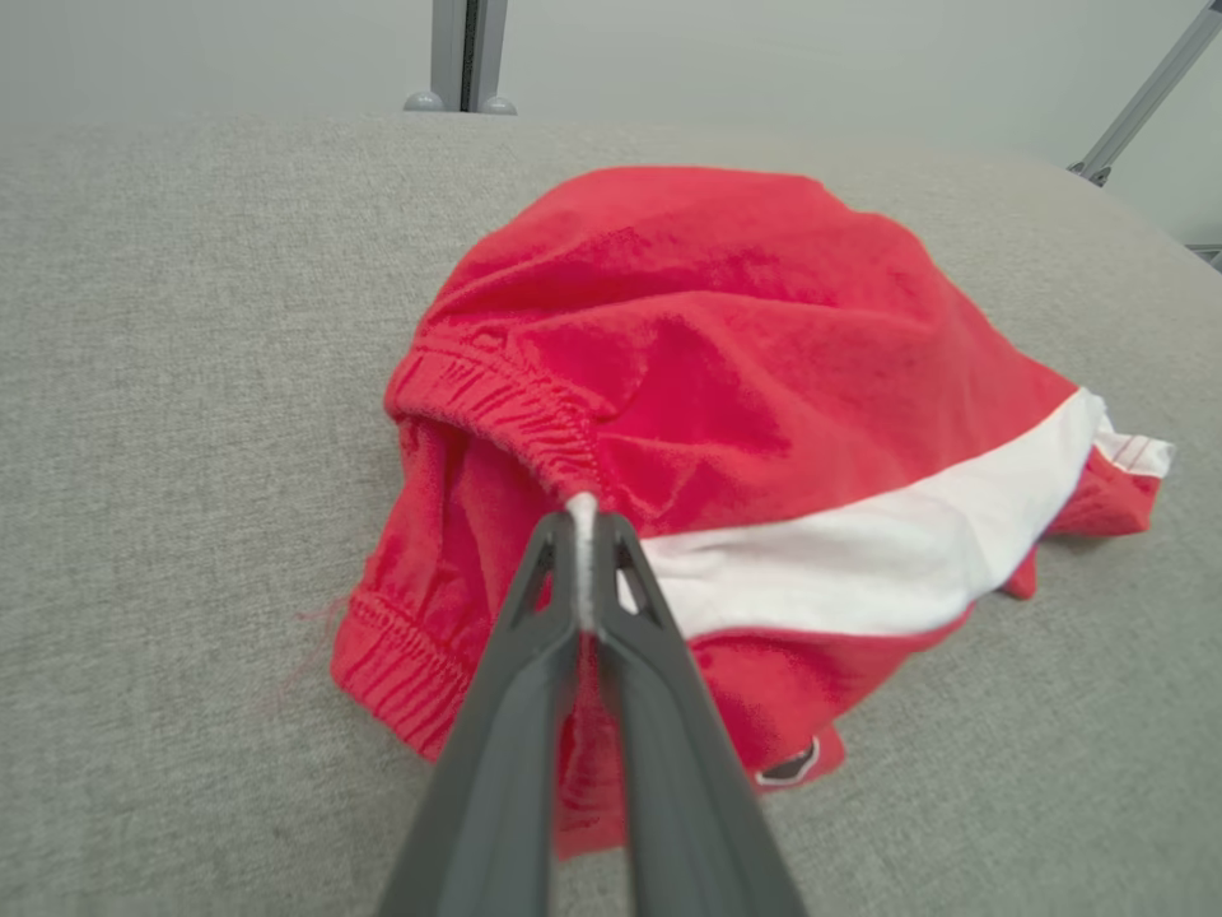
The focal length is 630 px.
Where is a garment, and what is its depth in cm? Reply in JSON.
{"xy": [751, 382], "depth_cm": 12.3}
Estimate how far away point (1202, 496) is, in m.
0.252
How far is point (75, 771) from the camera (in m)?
0.114
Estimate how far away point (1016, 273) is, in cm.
32.8
